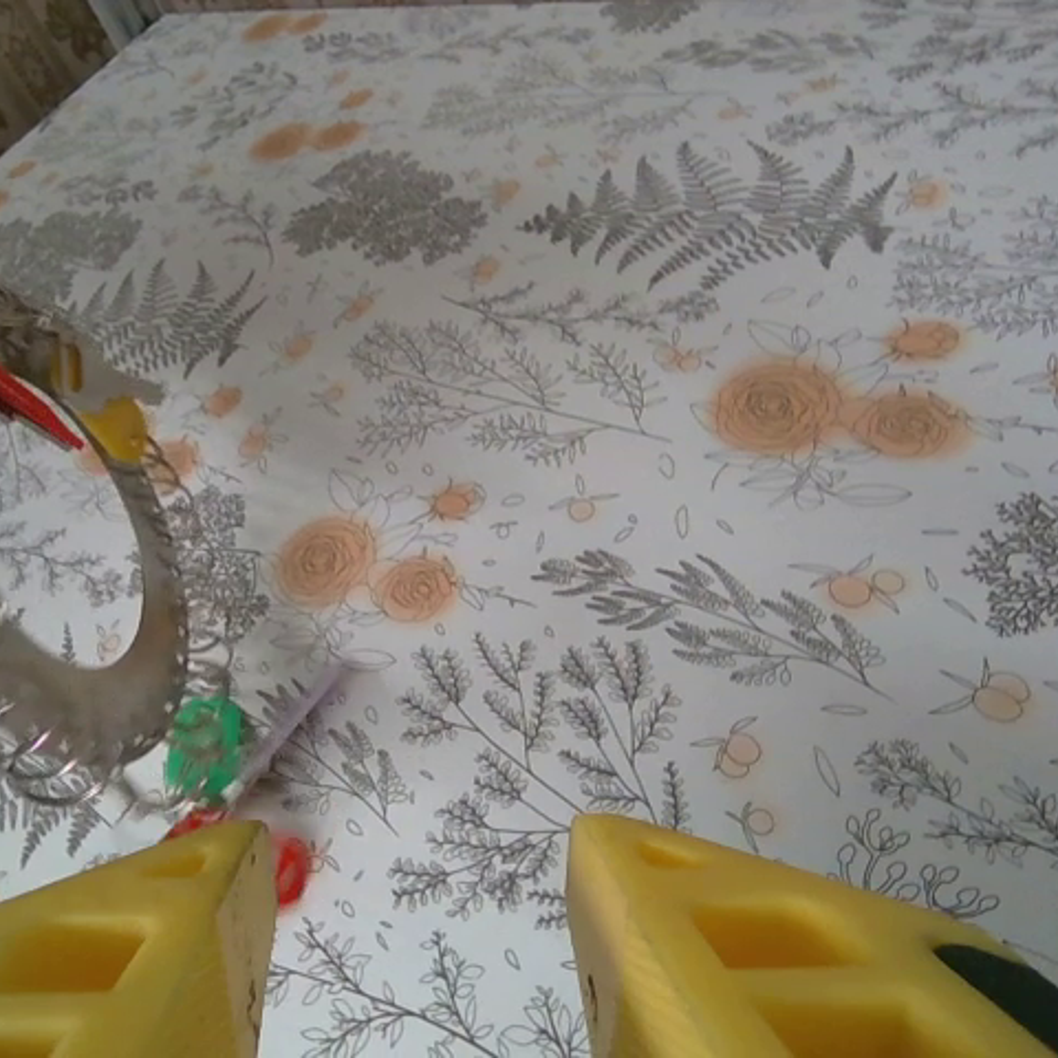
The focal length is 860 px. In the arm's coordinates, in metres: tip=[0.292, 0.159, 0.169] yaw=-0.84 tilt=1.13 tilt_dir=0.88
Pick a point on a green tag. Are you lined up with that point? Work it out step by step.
Green tag: at (206, 746)
Where the gripper would land, going straight down: (610, 1045)
Error right in the picture ≈ -0.112 m
Error up in the picture ≈ 0.087 m
Picture right, in the arm's axes = (cos(yaw), sin(yaw)) = (cos(-0.84), sin(-0.84)) = (0.667, -0.745)
Picture up, in the arm's axes = (-sin(yaw), cos(yaw)) = (0.745, 0.667)
Move = error right × picture right + error up × picture up = -0.112 × (0.667, -0.745) + 0.087 × (0.745, 0.667) = (-0.010, 0.141) m
Target = tip + move = (0.292, 0.159) + (-0.010, 0.141) = (0.282, 0.300) m
Length of the move = √((-0.010)² + 0.141²) = 0.141 m
Lined up (within 0.02 m)? 0.141 ≥ 0.02, so no
